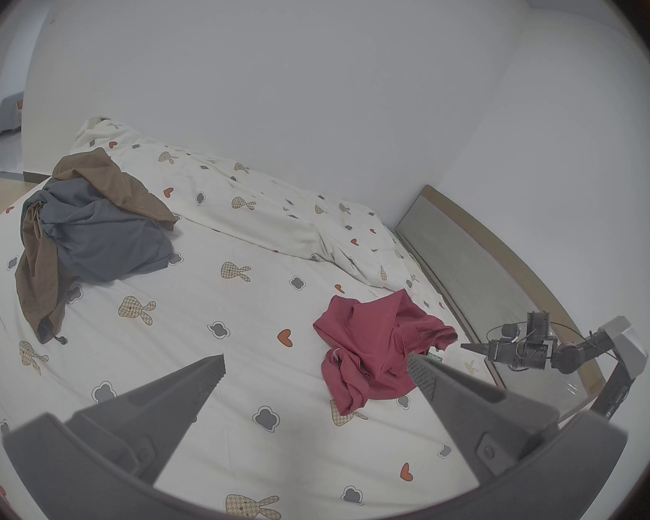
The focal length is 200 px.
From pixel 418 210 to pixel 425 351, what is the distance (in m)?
1.03

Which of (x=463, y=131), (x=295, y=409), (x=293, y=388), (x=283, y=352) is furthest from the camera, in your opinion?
(x=463, y=131)

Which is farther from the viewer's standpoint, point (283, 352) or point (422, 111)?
point (422, 111)

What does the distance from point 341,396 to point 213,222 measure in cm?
60.3

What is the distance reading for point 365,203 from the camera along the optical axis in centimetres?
124.9

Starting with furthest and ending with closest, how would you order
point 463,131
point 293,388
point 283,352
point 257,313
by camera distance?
point 463,131
point 257,313
point 283,352
point 293,388

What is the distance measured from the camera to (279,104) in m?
0.77

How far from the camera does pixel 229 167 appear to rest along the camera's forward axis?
2.661ft

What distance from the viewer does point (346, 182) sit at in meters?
1.12

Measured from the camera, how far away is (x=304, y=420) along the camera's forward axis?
0.29 meters

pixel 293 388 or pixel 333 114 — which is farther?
pixel 333 114

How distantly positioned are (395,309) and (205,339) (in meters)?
0.43

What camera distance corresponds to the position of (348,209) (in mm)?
1119

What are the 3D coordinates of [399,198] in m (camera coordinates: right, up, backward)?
(0.524, 0.431, -1.295)

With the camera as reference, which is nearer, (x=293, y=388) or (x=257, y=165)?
(x=293, y=388)

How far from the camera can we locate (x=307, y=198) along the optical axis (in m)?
0.91

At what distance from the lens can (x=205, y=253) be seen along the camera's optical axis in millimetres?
478

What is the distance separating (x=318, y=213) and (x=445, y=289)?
809 millimetres

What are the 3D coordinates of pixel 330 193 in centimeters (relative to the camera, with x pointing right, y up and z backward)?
(3.3, 39.5, -113.9)

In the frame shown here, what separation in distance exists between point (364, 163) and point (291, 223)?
0.71 meters

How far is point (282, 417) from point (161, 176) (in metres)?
0.85

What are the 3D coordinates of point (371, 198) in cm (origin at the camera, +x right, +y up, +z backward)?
(30.9, 40.2, -123.9)

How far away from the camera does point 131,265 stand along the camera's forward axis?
302mm
